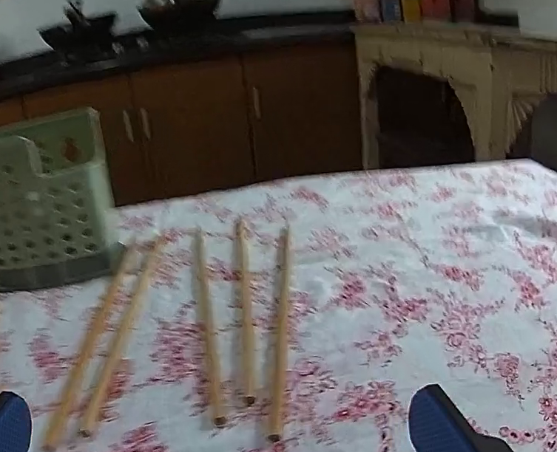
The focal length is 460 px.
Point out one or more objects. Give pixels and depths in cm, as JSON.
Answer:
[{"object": "green perforated utensil holder", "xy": [37, 224], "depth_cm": 34.1}]

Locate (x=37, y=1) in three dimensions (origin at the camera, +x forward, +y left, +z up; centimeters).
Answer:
(160.3, 99.9, 100.2)

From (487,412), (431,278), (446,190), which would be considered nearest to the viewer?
(487,412)

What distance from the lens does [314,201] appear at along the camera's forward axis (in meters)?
0.500

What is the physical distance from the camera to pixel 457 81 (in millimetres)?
902

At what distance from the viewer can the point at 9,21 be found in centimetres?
159.7

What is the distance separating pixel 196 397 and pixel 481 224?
0.332 meters

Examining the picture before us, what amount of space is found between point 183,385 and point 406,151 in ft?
3.665

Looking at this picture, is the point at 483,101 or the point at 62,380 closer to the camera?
the point at 62,380

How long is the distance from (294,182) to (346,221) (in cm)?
11.9

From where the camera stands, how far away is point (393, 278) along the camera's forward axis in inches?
13.71

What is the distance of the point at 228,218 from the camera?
47.3 cm

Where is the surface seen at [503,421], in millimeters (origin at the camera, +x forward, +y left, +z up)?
(217, -129, -105)

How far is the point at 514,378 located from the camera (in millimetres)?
242

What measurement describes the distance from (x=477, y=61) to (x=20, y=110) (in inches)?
52.11

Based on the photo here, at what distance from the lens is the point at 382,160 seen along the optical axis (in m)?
1.444

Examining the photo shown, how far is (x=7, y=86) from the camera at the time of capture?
1273 mm

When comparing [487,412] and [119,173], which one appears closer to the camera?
[487,412]
